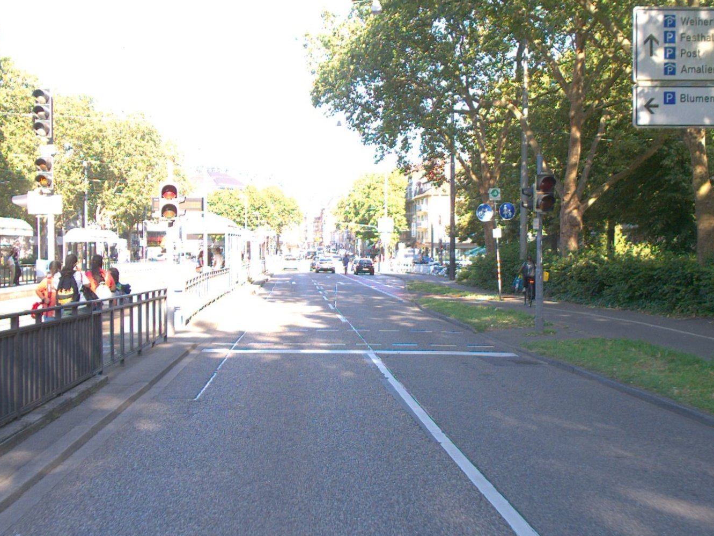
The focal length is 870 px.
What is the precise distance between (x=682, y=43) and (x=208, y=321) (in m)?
11.7

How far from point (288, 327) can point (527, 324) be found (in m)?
5.55

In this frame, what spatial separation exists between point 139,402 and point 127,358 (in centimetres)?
283

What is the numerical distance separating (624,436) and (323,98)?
31261 mm

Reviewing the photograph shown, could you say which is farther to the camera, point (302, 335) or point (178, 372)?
point (302, 335)

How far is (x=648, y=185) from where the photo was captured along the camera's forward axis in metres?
46.1

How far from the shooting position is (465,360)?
14.4m

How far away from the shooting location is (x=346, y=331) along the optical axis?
19.5 meters

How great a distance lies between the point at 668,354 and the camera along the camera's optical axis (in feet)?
44.1

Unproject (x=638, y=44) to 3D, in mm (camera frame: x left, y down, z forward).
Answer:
(-4591, -3468, 14269)

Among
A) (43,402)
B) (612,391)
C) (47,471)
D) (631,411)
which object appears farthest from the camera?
(612,391)

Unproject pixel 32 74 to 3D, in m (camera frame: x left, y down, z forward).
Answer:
(26.92, -15.30, 70.80)

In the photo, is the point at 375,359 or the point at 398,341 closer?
the point at 375,359

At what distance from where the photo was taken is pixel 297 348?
16.0 metres

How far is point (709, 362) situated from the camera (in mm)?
12100

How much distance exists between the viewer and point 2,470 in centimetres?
625

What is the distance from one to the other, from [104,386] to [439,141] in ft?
130

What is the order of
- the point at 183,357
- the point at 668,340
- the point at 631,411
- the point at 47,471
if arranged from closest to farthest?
1. the point at 47,471
2. the point at 631,411
3. the point at 183,357
4. the point at 668,340

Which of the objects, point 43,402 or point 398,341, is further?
point 398,341

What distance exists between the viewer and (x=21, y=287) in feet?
134

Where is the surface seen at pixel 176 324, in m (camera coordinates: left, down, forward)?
(4.26, 1.27, 20.37)

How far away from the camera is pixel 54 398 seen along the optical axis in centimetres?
852

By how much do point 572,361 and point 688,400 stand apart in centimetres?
378
